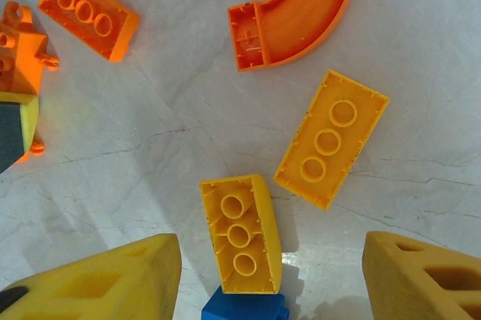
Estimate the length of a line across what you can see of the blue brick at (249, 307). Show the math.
Actual size ≈ 4.8 cm
Opposite edges: (203, 307), (287, 307)
Size in the image = 287 − 203 = 84 px
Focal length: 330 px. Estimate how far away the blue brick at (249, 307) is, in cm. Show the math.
Depth = focal length × actual size ÷ size in the image = 330 × 4.8 ÷ 84 = 18.9 cm
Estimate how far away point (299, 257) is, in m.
0.188
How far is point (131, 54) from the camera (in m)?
0.205
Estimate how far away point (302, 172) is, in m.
0.168
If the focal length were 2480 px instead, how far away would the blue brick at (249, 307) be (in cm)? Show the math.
Depth = focal length × actual size ÷ size in the image = 2480 × 4.8 ÷ 84 = 141.7 cm
